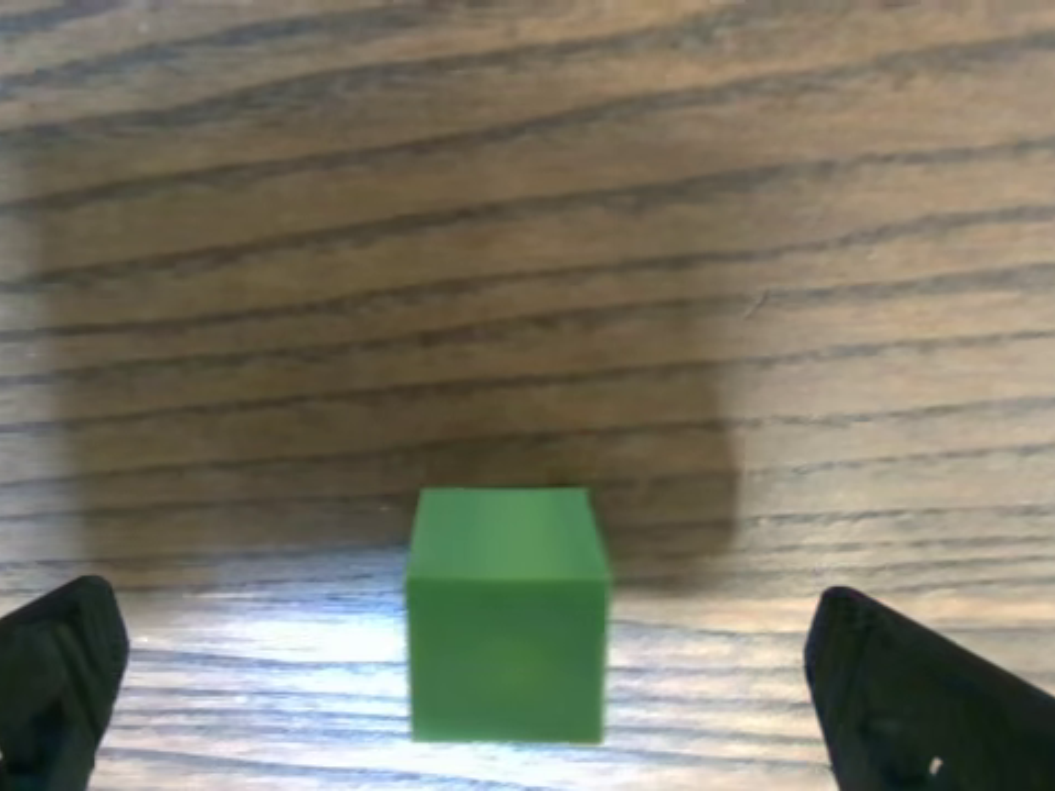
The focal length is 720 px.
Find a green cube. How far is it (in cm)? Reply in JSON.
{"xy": [508, 611], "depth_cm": 8.9}
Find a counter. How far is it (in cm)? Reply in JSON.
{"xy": [423, 201], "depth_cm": 10.3}
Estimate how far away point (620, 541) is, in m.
0.118
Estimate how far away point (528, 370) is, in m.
0.109
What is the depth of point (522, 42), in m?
0.097
